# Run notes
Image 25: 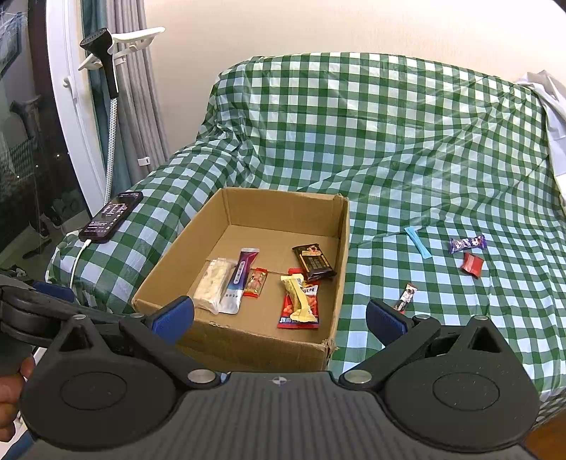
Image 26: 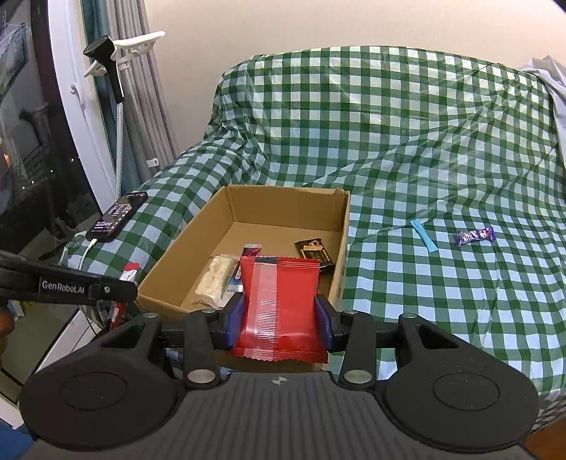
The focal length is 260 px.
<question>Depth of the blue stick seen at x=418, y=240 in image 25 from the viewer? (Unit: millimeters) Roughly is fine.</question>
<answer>560 mm</answer>
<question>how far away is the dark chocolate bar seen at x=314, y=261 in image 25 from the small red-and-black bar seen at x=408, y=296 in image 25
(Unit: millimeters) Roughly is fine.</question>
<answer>188 mm</answer>
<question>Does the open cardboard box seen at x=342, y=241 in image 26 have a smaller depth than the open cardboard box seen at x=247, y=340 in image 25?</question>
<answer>no</answer>
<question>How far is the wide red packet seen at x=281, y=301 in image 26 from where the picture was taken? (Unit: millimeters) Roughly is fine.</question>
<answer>126 mm</answer>
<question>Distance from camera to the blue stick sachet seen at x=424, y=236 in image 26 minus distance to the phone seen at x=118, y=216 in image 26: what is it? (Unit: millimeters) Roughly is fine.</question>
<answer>106 mm</answer>
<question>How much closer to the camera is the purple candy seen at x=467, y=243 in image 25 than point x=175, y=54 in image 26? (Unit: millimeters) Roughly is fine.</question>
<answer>344 mm</answer>
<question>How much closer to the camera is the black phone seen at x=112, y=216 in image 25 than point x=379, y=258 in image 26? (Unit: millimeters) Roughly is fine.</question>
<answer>107 mm</answer>
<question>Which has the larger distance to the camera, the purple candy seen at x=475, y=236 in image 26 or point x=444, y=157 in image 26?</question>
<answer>point x=444, y=157 in image 26</answer>
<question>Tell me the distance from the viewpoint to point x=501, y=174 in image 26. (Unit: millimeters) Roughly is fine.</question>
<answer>548 mm</answer>
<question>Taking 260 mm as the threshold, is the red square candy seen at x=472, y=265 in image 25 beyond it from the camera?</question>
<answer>yes</answer>
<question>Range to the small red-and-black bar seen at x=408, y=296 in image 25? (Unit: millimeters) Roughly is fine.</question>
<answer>436 mm</answer>
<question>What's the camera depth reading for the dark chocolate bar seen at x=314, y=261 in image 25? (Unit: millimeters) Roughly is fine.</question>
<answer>468 mm</answer>
